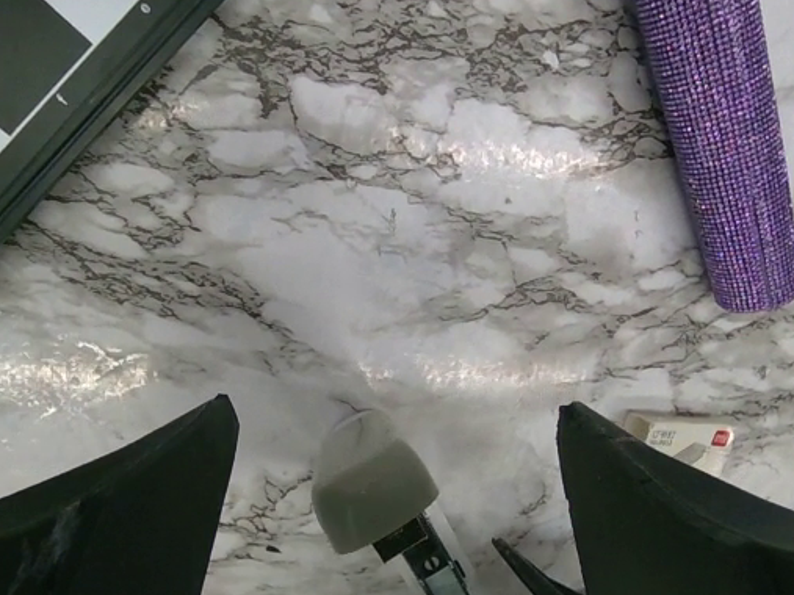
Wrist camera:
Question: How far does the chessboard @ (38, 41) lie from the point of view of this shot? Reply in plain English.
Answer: I'd estimate 0.169 metres.

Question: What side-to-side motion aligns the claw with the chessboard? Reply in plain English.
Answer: For the chessboard: 0.100 metres to the left.

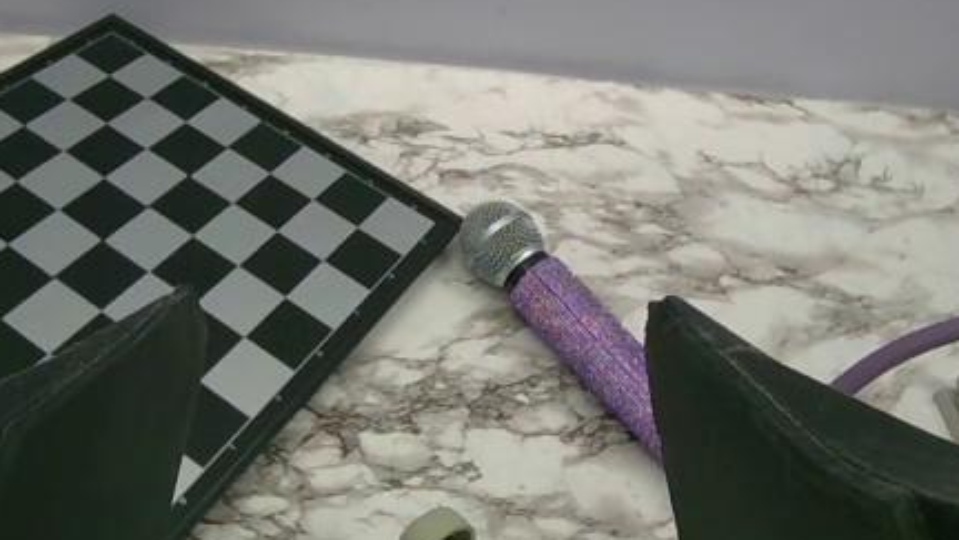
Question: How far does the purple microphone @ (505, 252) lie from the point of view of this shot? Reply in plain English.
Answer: I'd estimate 0.535 metres.

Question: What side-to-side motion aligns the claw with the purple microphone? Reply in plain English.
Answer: For the purple microphone: 0.035 metres to the right.

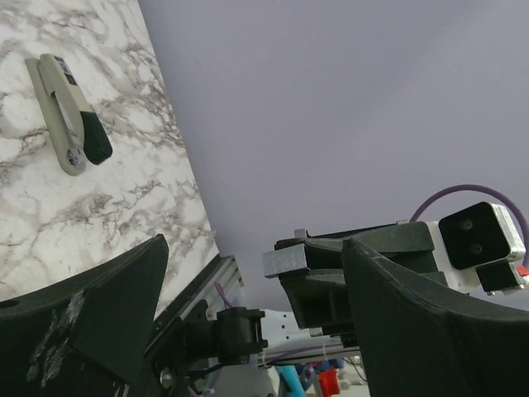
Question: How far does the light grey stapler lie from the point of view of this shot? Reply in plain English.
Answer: I'd estimate 0.406 metres.

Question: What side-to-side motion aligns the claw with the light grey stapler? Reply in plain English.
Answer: For the light grey stapler: 0.232 metres to the left.

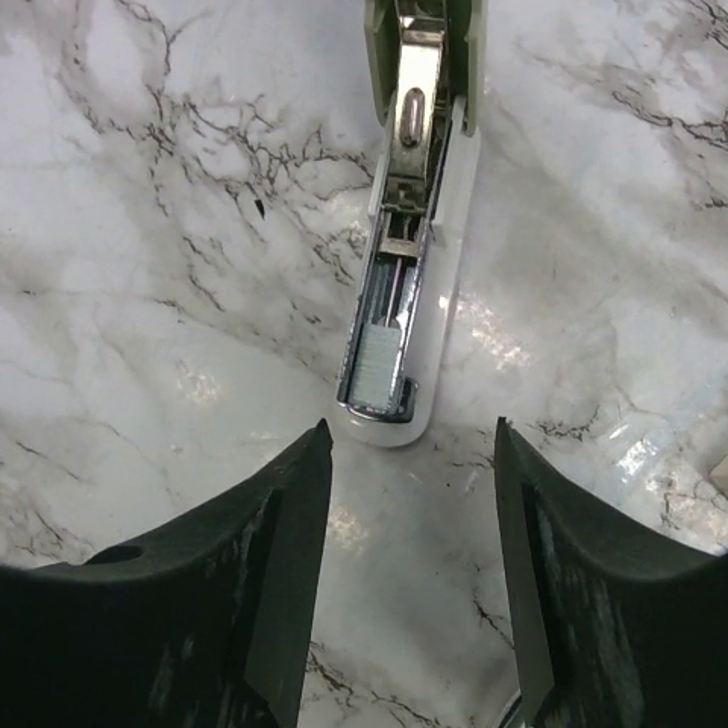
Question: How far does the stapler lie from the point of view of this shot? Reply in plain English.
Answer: I'd estimate 0.148 metres.

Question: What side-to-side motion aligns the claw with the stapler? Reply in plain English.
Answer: For the stapler: 0.004 metres to the right.

